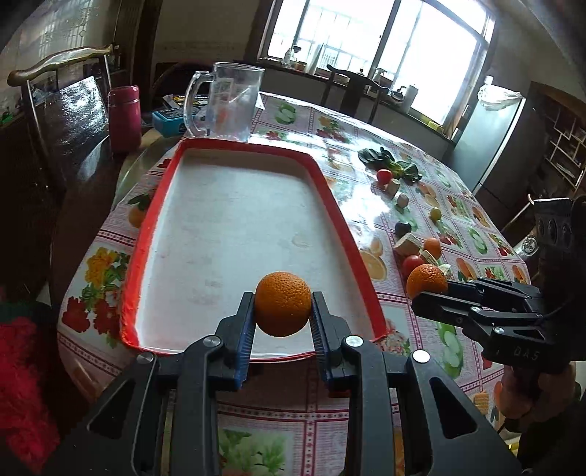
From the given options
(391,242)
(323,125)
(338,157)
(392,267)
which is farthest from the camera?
(323,125)

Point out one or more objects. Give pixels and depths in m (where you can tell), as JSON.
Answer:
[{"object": "red-rimmed white tray", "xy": [337, 219], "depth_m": 0.262}, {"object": "chair", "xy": [59, 121]}, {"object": "clear glass mug", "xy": [230, 104]}, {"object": "red flask", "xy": [125, 117], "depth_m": 0.297}]

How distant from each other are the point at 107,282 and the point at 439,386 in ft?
0.779

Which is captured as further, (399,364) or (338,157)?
(338,157)

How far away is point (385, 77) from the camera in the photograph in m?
1.263

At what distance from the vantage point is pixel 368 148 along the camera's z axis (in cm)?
48.9

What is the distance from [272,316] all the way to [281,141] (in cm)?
40.2

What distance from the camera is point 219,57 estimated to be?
3.973 ft

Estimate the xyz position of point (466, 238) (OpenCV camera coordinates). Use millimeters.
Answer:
(423, -5, 389)

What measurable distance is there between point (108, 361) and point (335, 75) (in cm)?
176.3

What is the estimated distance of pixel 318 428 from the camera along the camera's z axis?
0.125m

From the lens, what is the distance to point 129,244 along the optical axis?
0.625 ft

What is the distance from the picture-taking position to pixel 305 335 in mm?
177

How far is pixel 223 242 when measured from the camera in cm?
22.2

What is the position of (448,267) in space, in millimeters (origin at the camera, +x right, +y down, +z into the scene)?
(233, 38, 251)

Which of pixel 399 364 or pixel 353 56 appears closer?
pixel 399 364

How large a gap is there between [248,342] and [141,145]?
46.6 cm

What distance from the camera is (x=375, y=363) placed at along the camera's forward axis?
2.53 inches
